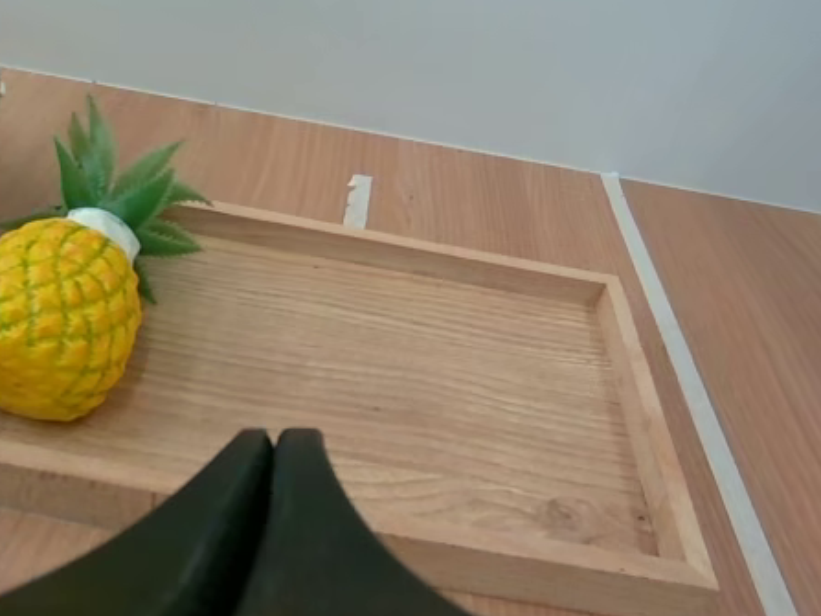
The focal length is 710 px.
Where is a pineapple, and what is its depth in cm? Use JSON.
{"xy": [43, 322], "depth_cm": 21.1}
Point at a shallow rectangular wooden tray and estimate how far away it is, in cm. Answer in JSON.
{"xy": [474, 387], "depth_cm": 29.1}
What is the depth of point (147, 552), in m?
0.071
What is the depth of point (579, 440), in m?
0.277
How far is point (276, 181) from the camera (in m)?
0.410
